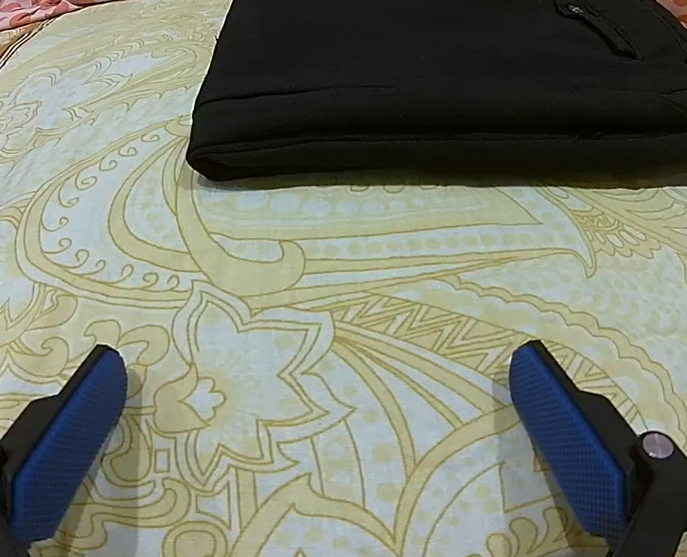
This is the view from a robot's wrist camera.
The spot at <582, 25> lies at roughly 232mm from the camera.
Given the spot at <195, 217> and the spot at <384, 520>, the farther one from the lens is the spot at <195, 217>.
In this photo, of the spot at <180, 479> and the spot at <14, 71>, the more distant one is the spot at <14, 71>.
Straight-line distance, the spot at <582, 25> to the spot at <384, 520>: 288mm.
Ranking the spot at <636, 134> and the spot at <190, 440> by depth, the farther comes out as the spot at <636, 134>.
